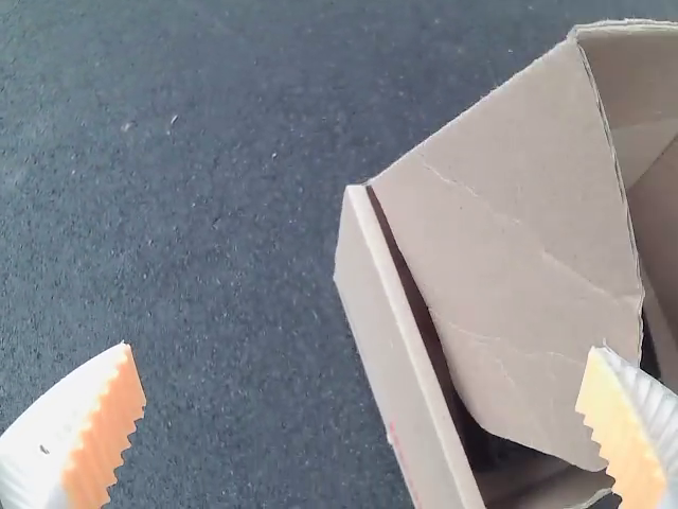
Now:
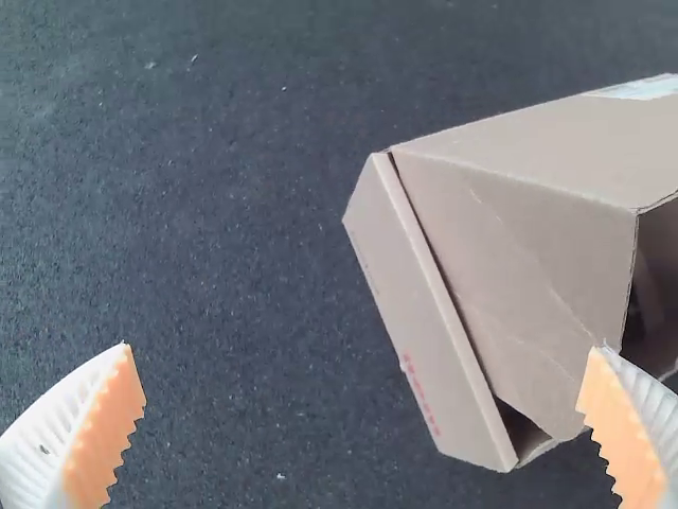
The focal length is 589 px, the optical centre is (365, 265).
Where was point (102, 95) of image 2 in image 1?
[75, 161]
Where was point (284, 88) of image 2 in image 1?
[274, 155]
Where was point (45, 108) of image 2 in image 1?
[15, 174]
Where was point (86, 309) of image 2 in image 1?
hidden
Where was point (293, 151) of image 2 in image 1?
[286, 229]
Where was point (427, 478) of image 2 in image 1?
out of view
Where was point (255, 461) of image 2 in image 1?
out of view
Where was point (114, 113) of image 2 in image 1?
[89, 183]
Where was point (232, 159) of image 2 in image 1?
[218, 239]
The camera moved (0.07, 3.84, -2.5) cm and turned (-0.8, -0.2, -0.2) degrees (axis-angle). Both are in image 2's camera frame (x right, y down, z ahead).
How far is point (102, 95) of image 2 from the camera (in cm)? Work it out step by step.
Match in image 1: (75, 161)
Lens distortion: too large to triangulate
Depth ≈ 28.7 cm
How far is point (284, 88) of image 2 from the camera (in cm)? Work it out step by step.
Match in image 1: (274, 155)
Lens distortion: too large to triangulate
Depth ≈ 30.6 cm
